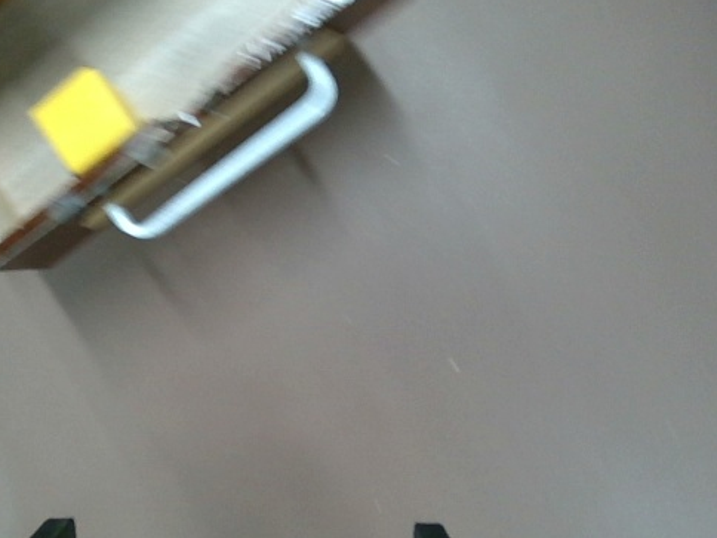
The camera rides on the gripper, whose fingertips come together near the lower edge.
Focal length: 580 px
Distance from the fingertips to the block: 301mm.
